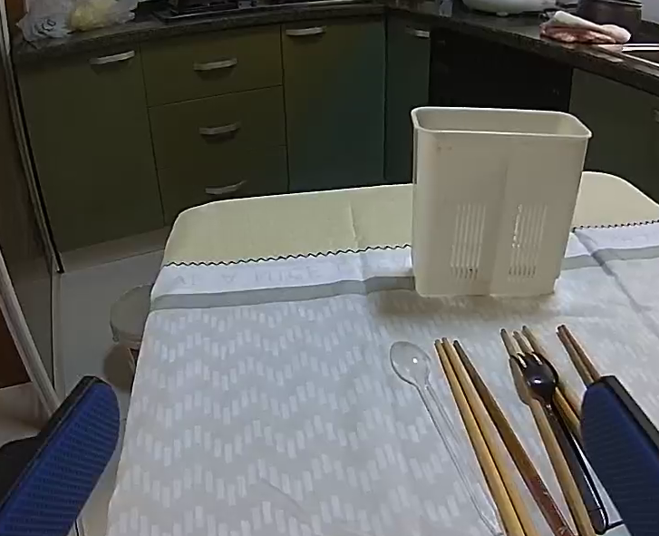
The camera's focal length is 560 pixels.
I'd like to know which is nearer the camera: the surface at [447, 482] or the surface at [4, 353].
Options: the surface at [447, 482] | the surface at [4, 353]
the surface at [447, 482]

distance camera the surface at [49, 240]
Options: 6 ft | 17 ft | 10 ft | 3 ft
6 ft

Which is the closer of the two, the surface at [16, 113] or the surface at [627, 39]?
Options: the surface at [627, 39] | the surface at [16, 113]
the surface at [627, 39]

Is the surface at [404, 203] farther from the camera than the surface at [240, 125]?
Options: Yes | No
No

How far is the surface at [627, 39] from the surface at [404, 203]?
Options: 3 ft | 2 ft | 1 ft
3 ft

